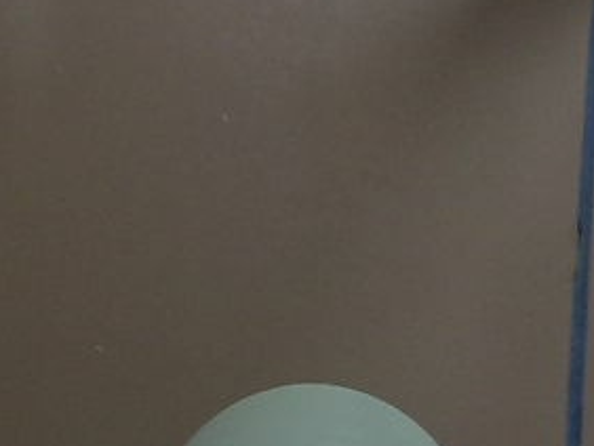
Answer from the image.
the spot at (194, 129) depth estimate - 46.4 centimeters
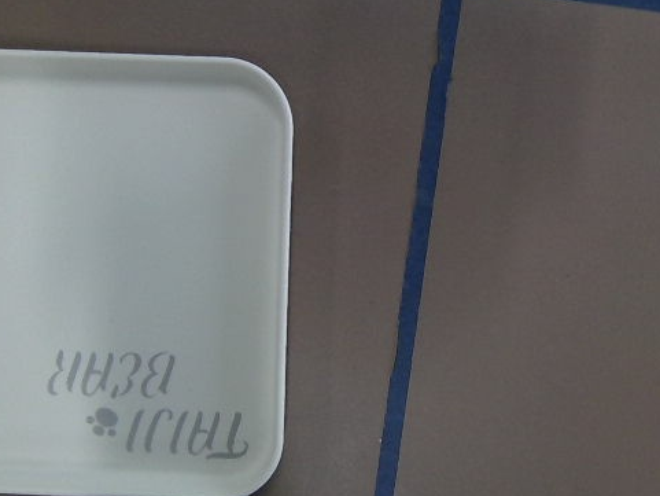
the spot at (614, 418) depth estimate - 33.1 centimeters
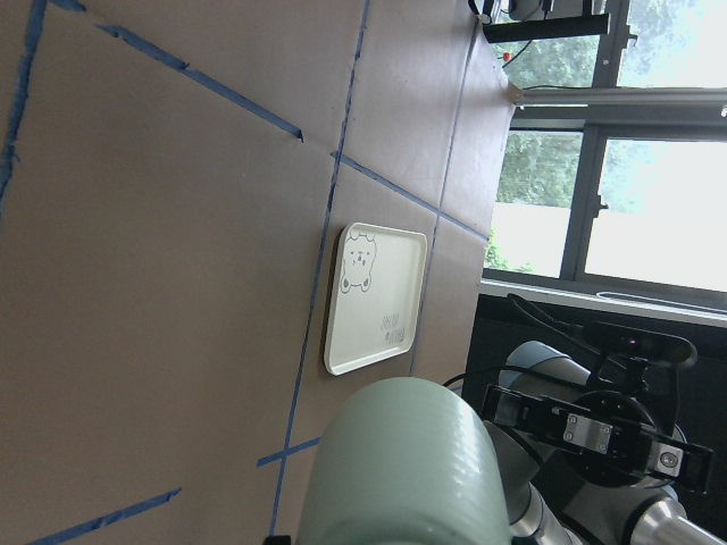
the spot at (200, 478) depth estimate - 55.3 centimeters
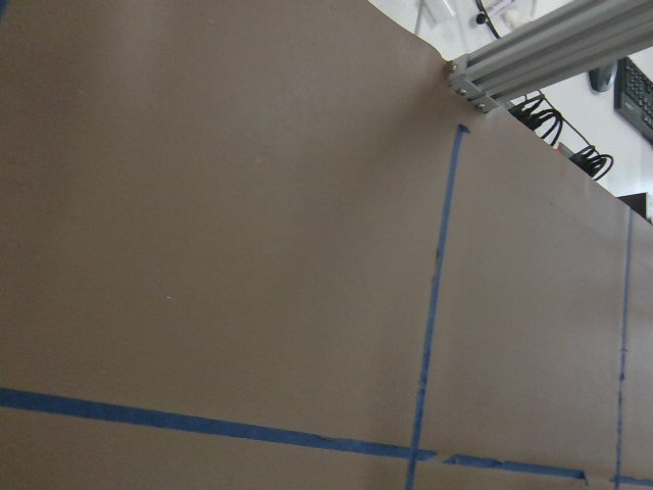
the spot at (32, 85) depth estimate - 29.0 centimeters
